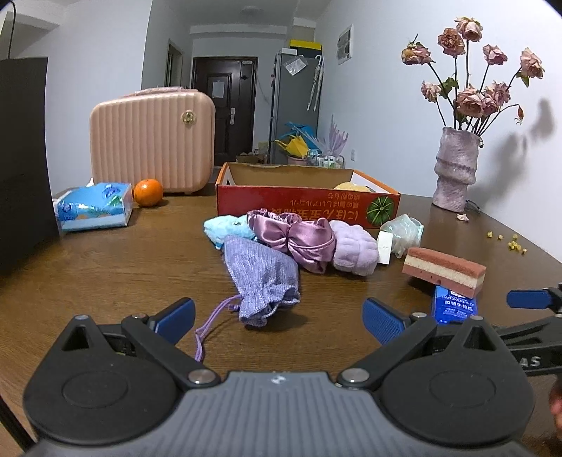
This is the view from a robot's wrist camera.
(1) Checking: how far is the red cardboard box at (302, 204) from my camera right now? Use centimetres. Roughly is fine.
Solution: Approx. 42 cm
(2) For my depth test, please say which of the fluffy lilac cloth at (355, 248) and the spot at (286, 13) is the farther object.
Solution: The spot at (286, 13)
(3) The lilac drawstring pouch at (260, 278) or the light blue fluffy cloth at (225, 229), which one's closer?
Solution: The lilac drawstring pouch
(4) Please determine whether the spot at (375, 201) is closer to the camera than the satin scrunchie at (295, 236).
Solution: Nope
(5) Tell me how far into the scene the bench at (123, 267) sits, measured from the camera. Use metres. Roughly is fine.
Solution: Approx. 0.29 m
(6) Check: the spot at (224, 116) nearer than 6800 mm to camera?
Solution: Yep
